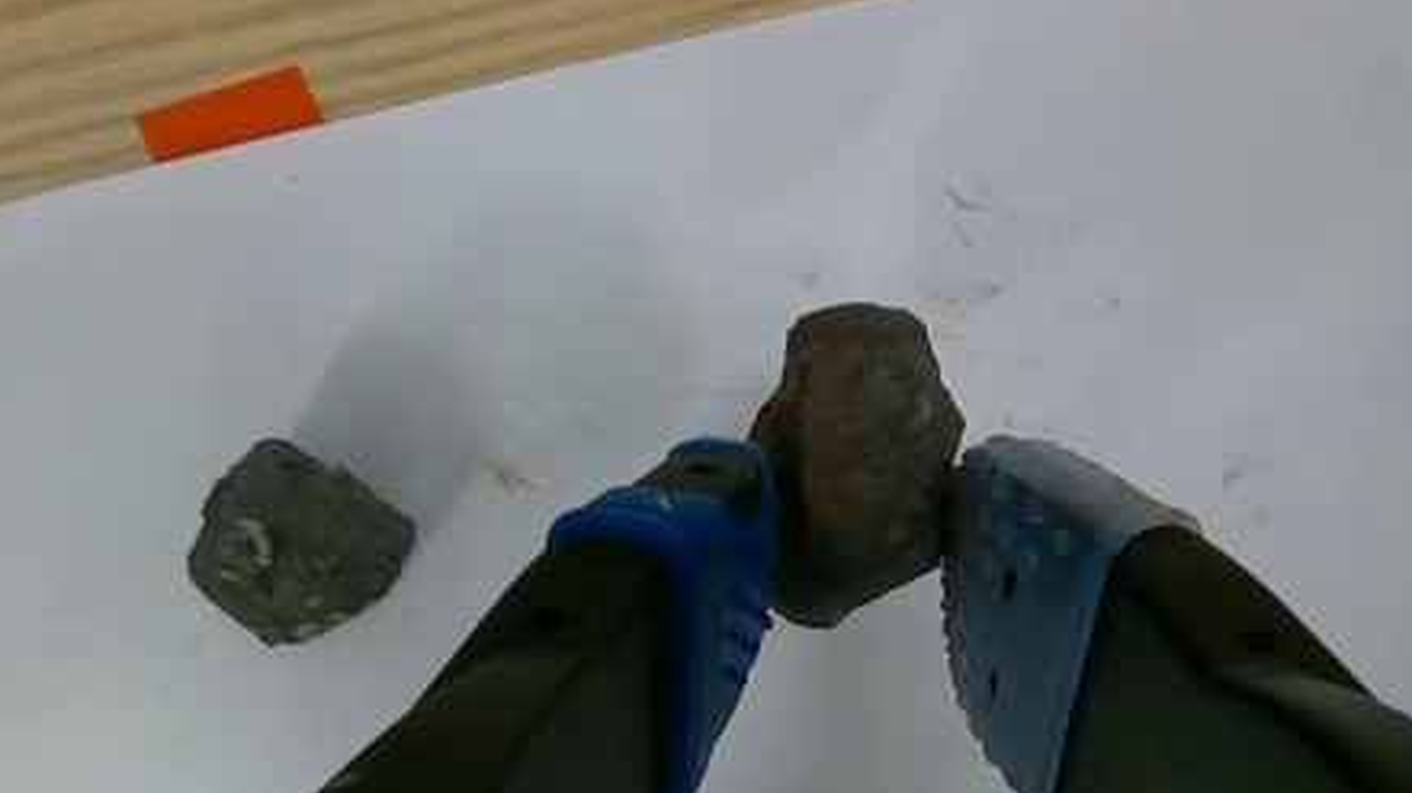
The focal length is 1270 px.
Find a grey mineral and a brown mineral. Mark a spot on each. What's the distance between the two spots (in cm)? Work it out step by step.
Grey mineral: pixel (300, 537), depth ≈ 13.5 cm
Brown mineral: pixel (861, 451), depth ≈ 13.5 cm
Offset in the image plane ≈ 6.1 cm
Depth offset = 13.5 - 13.5 = 0.0 cm
Distance = √(offset in the image plane² + depth offset²) = √(6.1² + 0.0²) = 6.1 cm
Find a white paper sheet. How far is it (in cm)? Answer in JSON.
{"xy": [1352, 133], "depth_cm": 13.8}
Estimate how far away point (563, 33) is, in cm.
13.4
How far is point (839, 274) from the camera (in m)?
0.143
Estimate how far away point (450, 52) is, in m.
0.135
